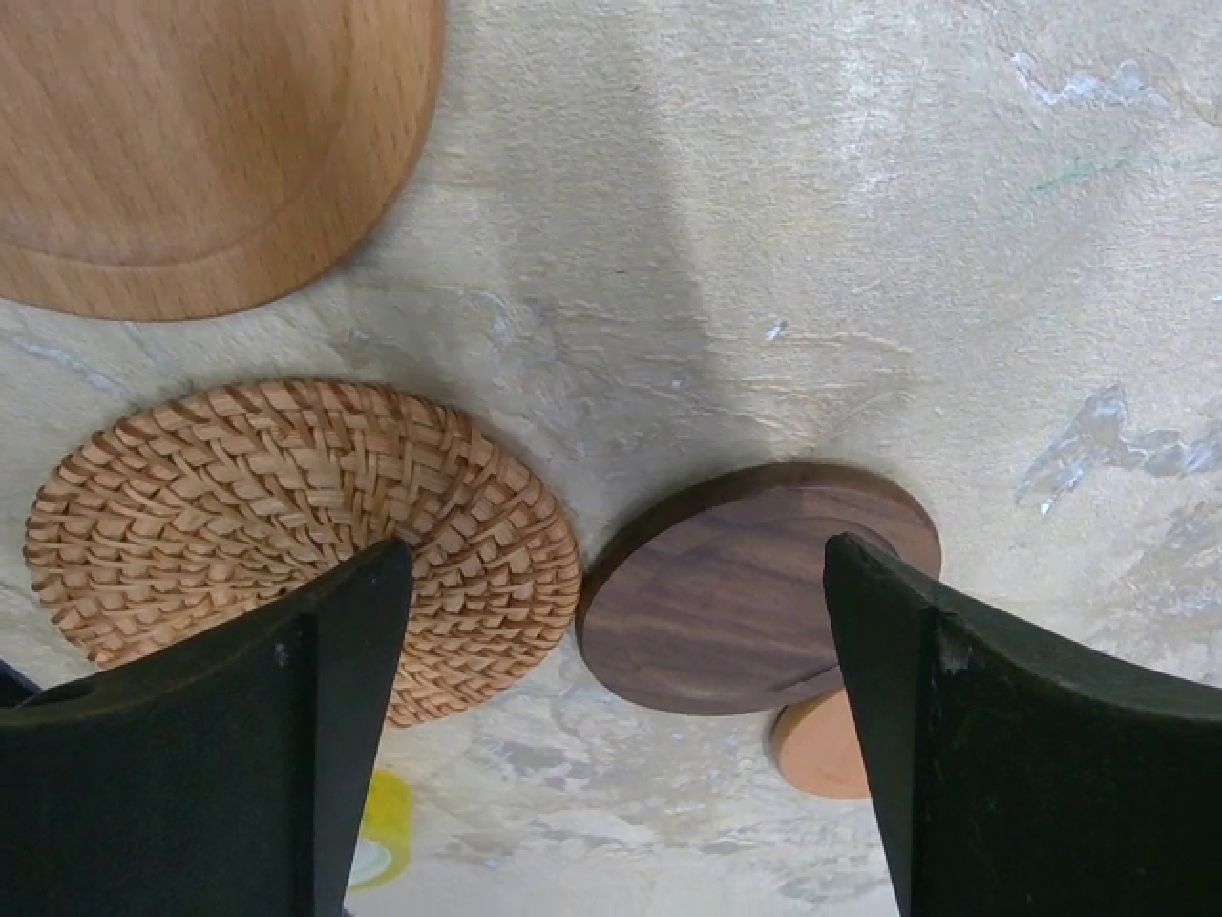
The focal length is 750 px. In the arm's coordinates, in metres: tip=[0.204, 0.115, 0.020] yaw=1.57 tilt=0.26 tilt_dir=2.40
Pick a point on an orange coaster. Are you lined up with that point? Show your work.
Orange coaster: at (827, 749)
Spot straight below the gripper: (607, 505)
Offset right in the picture: about 0.068 m
Offset up in the picture: about -0.114 m
Picture right, in the arm's axes = (cos(yaw), sin(yaw)) = (cos(1.57), sin(1.57)) = (0.001, 1.000)
Picture up, in the arm's axes = (-sin(yaw), cos(yaw)) = (-1.000, 0.001)
Move = offset right * picture right + offset up * picture up = 0.068 * (0.001, 1.000) + (-0.114) * (-1.000, 0.001) = (0.114, 0.068) m
New position = tip + move = (0.204, 0.115) + (0.114, 0.068) = (0.318, 0.183) m
Distance to move = sqrt(0.114^2 + 0.068^2) = 0.133 m
Lined up (within 0.02 m)? 0.133 >= 0.02, so no
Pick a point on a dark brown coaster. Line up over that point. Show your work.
Dark brown coaster: at (747, 602)
Spot straight below the gripper: (607, 505)
Offset right in the picture: about 0.032 m
Offset up in the picture: about -0.032 m
Picture right, in the arm's axes = (cos(yaw), sin(yaw)) = (cos(1.57), sin(1.57)) = (0.001, 1.000)
Picture up, in the arm's axes = (-sin(yaw), cos(yaw)) = (-1.000, 0.001)
Move = offset right * picture right + offset up * picture up = 0.032 * (0.001, 1.000) + (-0.032) * (-1.000, 0.001) = (0.032, 0.032) m
New position = tip + move = (0.204, 0.115) + (0.032, 0.032) = (0.236, 0.147) m
Distance to move = sqrt(0.032^2 + 0.032^2) = 0.045 m
Lined up already (within 0.02 m)? 0.045 >= 0.02, so no
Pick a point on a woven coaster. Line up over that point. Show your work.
Woven coaster: at (289, 516)
Spot straight below the gripper: (607, 505)
Offset right in the picture: about -0.062 m
Offset up in the picture: about 0.011 m
Picture right, in the arm's axes = (cos(yaw), sin(yaw)) = (cos(1.57), sin(1.57)) = (0.001, 1.000)
Picture up, in the arm's axes = (-sin(yaw), cos(yaw)) = (-1.000, 0.001)
Move = offset right * picture right + offset up * picture up = -0.062 * (0.001, 1.000) + 0.011 * (-1.000, 0.001) = (-0.011, -0.062) m
New position = tip + move = (0.204, 0.115) + (-0.011, -0.062) = (0.193, 0.053) m
Distance to move = sqrt((-0.011)^2 + (-0.062)^2) = 0.063 m
Lined up already (within 0.02 m)? 0.063 >= 0.02, so no
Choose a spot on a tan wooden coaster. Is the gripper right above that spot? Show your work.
Tan wooden coaster: at (212, 153)
Spot straight below the gripper: (607, 505)
Offset right in the picture: about -0.052 m
Offset up in the picture: about 0.078 m
Picture right, in the arm's axes = (cos(yaw), sin(yaw)) = (cos(1.57), sin(1.57)) = (0.001, 1.000)
Picture up, in the arm's axes = (-sin(yaw), cos(yaw)) = (-1.000, 0.001)
Move = offset right * picture right + offset up * picture up = -0.052 * (0.001, 1.000) + 0.078 * (-1.000, 0.001) = (-0.078, -0.052) m
New position = tip + move = (0.204, 0.115) + (-0.078, -0.052) = (0.126, 0.063) m
Distance to move = sqrt((-0.078)^2 + (-0.052)^2) = 0.094 m
Lined up (within 0.02 m)? 0.094 >= 0.02, so no
